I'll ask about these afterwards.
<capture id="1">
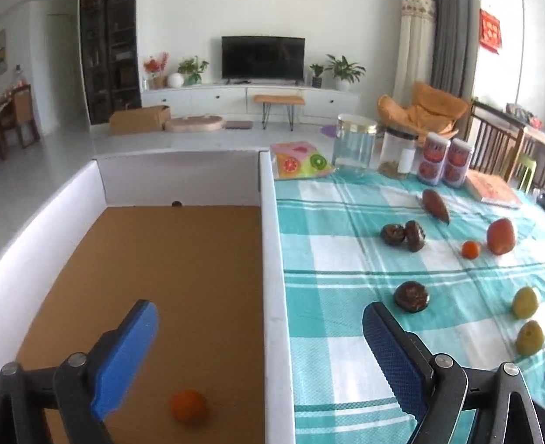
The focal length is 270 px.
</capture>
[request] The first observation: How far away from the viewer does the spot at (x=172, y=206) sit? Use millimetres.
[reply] 424 mm.
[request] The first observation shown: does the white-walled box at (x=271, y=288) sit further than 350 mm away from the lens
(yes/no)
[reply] No.
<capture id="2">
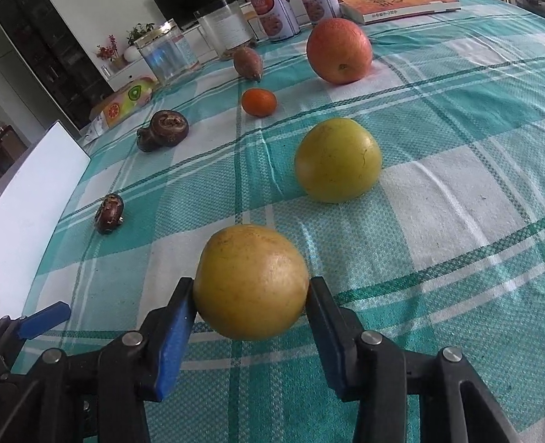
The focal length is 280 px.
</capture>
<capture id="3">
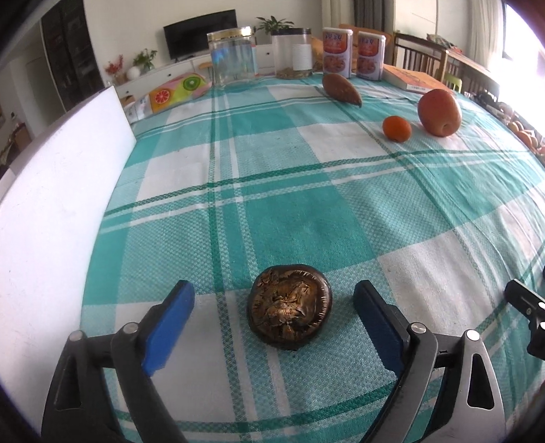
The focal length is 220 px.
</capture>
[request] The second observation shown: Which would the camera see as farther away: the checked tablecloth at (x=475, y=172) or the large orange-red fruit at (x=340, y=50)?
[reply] The large orange-red fruit.
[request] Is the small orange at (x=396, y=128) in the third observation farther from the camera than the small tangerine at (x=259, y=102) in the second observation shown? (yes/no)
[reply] No.
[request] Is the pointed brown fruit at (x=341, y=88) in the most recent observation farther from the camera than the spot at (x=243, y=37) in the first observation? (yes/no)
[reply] No.
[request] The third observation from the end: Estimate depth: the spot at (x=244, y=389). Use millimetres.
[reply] 207 mm.
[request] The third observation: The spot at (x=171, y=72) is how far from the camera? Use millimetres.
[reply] 1902 mm.
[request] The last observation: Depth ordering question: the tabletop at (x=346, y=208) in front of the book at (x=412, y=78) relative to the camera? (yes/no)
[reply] Yes.
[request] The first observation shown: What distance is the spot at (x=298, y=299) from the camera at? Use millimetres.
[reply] 304 mm.
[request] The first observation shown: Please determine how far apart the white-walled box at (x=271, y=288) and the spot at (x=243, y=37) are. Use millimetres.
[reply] 2892 mm.
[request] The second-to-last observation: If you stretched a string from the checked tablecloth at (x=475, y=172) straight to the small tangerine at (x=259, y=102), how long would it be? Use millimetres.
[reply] 200 mm.
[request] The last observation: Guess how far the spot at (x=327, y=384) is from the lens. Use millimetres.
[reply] 84 mm.
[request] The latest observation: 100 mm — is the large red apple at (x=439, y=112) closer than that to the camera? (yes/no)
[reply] No.
